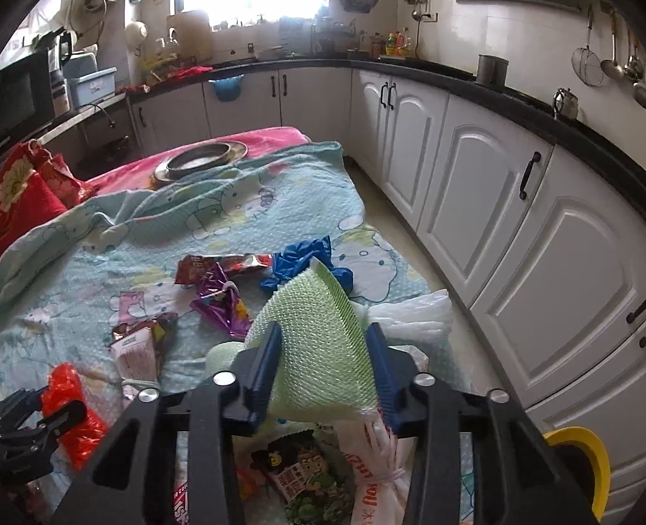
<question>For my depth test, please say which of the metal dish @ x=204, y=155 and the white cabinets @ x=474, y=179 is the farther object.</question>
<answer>the white cabinets</answer>
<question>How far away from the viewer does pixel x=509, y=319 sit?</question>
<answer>58.1 centimetres</answer>
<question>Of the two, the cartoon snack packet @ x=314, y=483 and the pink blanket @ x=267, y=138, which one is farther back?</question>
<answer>the pink blanket</answer>
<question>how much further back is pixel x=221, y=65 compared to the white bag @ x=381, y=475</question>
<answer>124.0 centimetres</answer>
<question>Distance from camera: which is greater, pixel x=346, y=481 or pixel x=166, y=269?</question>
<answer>pixel x=166, y=269</answer>
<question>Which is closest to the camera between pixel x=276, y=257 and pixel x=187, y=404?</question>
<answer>pixel x=187, y=404</answer>
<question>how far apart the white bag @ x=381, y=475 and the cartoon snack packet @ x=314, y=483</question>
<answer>4.6 centimetres</answer>
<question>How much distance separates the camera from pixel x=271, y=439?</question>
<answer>14.1 centimetres</answer>
